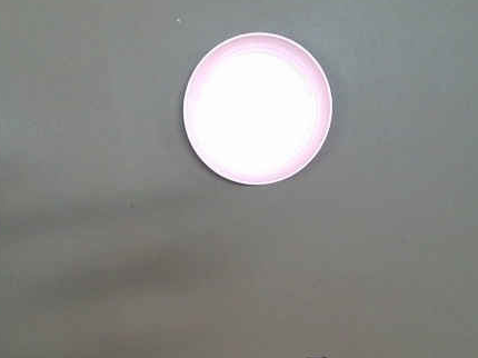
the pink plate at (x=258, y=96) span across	0.198 meters
